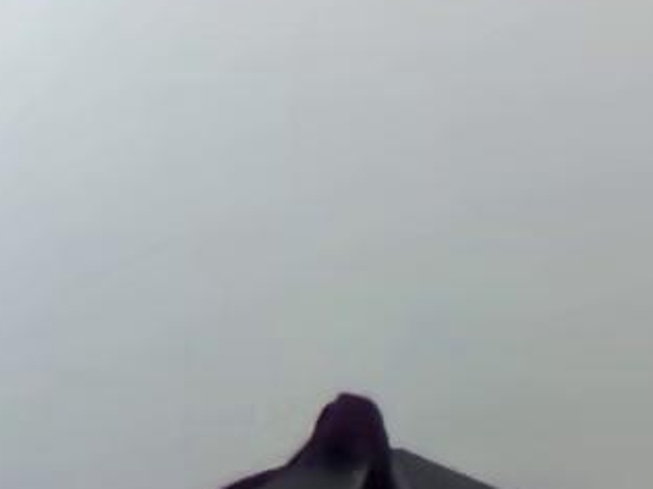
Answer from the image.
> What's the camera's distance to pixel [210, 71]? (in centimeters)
roughly 50.3 centimeters
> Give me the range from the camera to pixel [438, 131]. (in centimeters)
roughly 48.9 centimeters
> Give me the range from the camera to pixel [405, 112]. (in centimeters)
roughly 49.0 centimeters
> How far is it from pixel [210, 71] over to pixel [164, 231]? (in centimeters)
roughly 12.1 centimeters
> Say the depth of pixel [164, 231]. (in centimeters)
roughly 51.7 centimeters
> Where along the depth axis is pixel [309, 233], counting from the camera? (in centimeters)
roughly 50.4 centimeters
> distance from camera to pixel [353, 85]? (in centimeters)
roughly 49.3 centimeters
